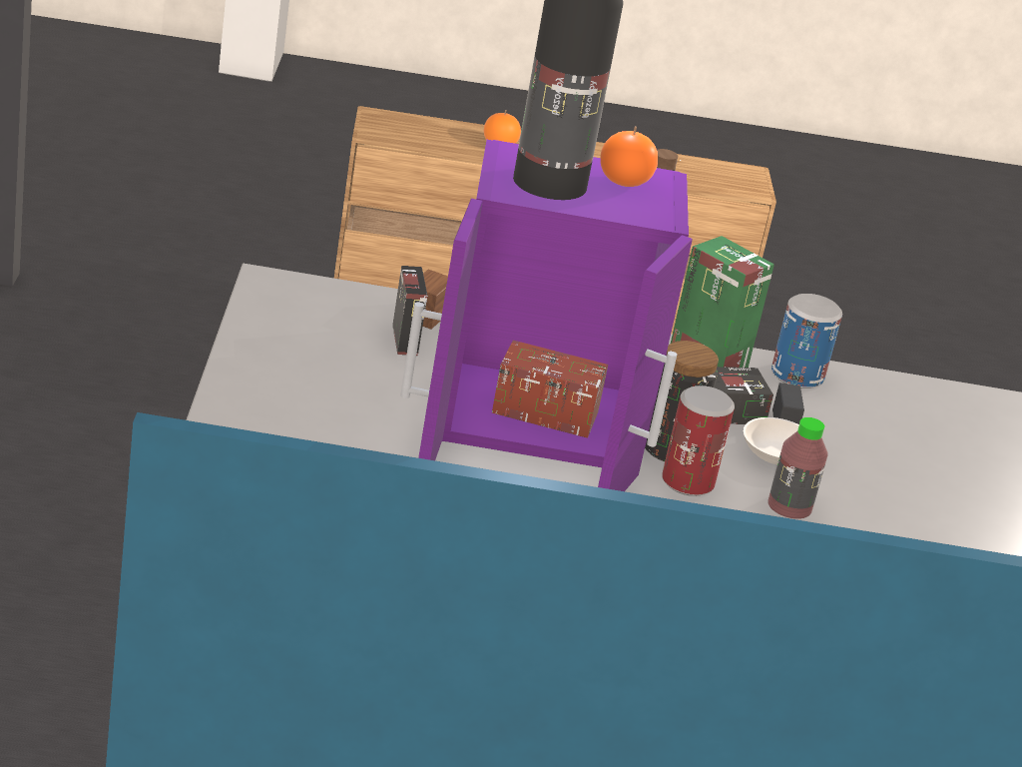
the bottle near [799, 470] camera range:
2.48 metres.
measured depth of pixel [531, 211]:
2.38 metres.
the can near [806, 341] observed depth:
2.76 metres.
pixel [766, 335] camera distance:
4.88 metres.
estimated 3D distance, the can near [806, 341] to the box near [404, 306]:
0.54 metres.
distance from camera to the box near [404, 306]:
2.67 metres.
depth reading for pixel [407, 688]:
2.27 metres.
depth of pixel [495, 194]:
2.39 metres.
